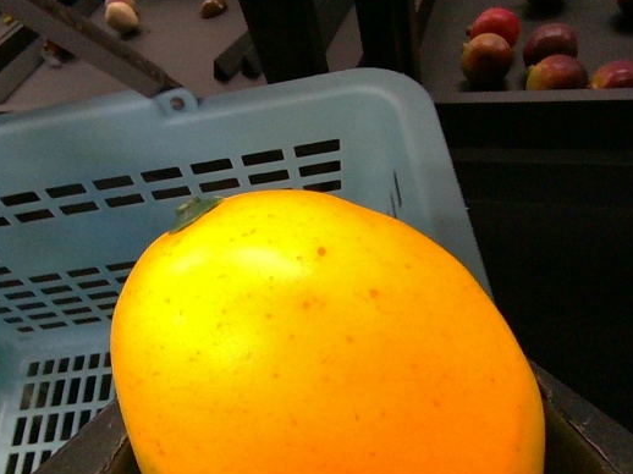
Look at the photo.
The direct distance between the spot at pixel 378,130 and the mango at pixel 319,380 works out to 8.3 inches.
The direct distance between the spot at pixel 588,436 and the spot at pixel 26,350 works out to 17.1 inches.
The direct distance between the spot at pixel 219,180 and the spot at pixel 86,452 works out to 8.9 inches.
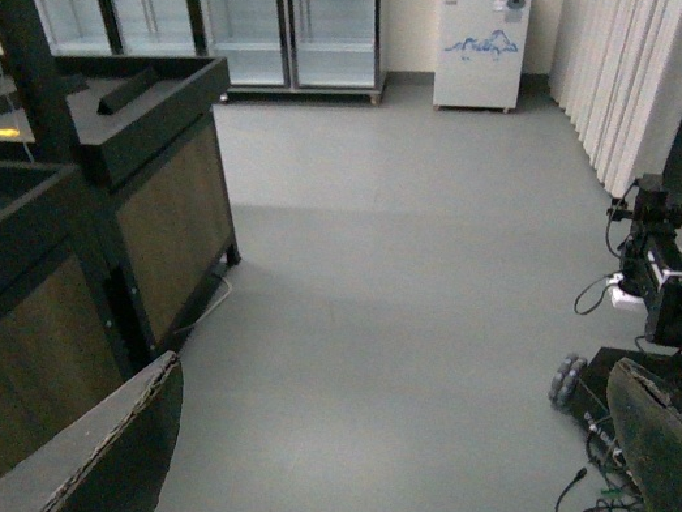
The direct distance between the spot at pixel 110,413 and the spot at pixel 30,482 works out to 0.6 inches.
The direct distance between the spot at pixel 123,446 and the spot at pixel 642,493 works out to 3.5 inches.
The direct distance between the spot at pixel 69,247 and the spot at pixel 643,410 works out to 40.4 inches.
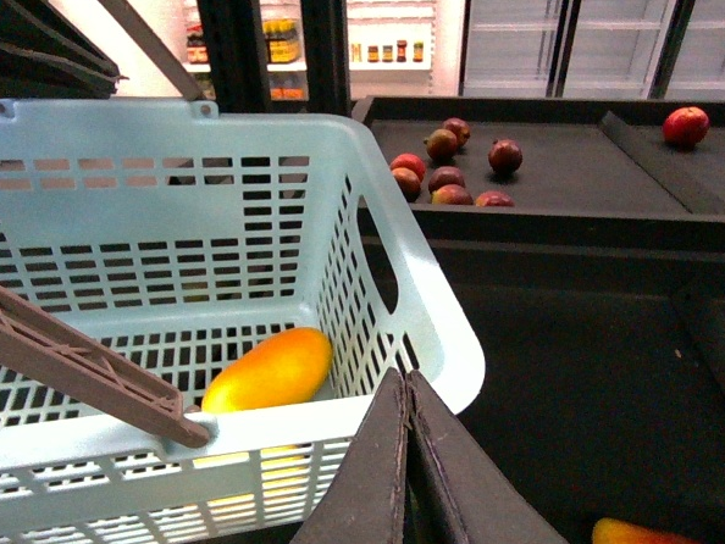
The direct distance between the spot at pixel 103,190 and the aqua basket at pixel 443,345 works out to 12.1 inches.
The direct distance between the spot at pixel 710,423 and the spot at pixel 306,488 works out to 22.0 inches.
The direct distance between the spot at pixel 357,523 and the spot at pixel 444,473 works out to 0.6 inches.
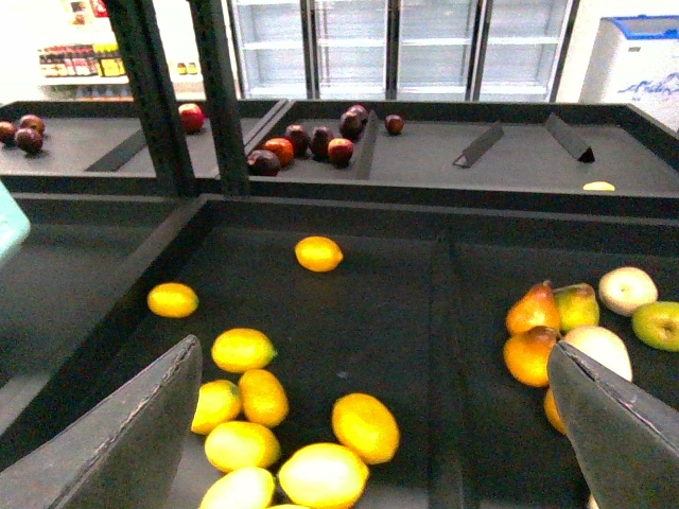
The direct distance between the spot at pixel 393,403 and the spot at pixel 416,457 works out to 3.2 inches.
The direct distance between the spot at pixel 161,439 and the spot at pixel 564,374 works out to 3.4 inches.
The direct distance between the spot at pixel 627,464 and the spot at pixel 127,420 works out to 3.5 inches.
